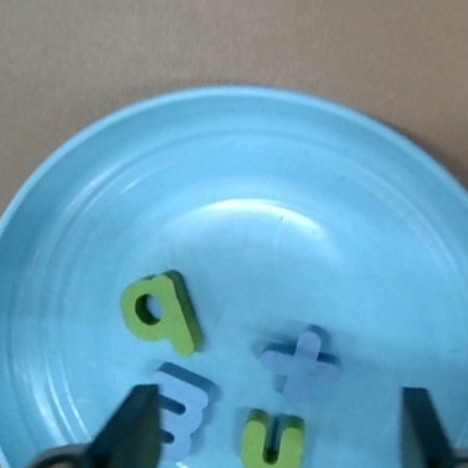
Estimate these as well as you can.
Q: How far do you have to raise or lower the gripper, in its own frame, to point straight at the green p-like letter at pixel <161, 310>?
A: Move the gripper 0.022 m up.
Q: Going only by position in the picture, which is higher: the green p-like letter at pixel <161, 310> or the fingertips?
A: The green p-like letter at pixel <161, 310> is higher in the picture.
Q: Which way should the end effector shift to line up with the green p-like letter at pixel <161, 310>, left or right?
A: Hmm, left.
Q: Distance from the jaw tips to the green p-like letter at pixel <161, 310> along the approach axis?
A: Around 0.051 m to go.
